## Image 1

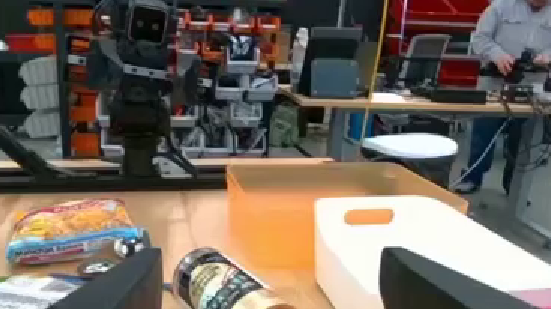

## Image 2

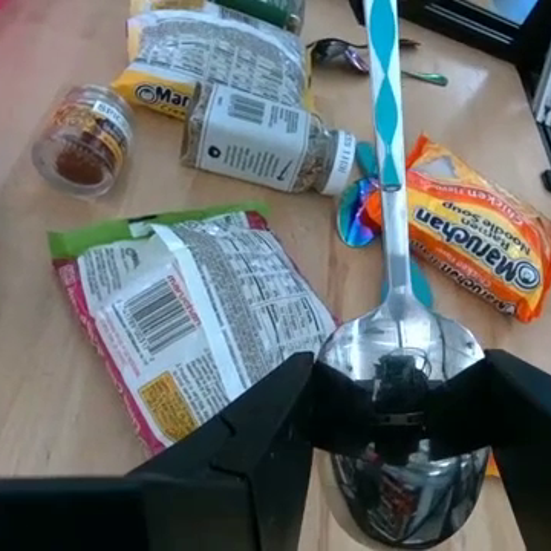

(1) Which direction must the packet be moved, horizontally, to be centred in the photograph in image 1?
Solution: right
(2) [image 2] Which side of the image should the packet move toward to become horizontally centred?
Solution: right
